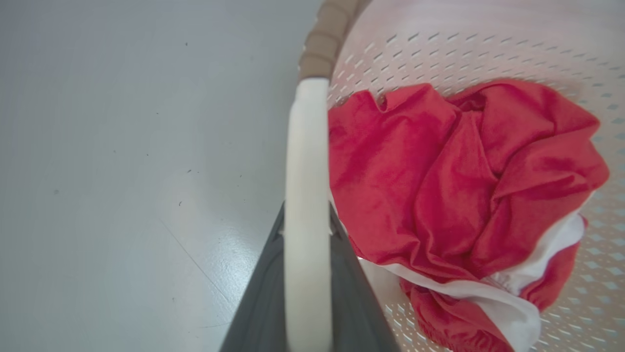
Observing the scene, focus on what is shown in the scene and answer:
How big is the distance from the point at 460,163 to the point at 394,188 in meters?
0.050

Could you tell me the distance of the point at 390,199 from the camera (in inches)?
7.01

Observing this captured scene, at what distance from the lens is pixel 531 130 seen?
6.28 inches

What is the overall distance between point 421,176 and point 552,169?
0.085 metres

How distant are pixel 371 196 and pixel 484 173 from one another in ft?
0.273

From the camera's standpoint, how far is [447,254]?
173 mm

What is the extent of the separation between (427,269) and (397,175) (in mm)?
71

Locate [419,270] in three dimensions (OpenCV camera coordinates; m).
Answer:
(0.078, 0.060, 0.170)

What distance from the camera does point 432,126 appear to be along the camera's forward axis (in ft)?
0.584

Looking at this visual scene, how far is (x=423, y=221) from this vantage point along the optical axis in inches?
6.85

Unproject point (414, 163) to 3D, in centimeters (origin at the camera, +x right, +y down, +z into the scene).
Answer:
(7.9, -1.8, 18.2)

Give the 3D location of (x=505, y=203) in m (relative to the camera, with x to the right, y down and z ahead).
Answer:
(0.139, 0.012, 0.167)

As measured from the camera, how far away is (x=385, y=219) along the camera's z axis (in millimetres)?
172

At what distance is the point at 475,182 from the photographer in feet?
0.563

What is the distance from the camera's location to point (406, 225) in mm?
179

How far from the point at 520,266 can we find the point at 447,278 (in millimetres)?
47

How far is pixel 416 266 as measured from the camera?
0.170 meters

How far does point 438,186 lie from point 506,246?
0.201 feet
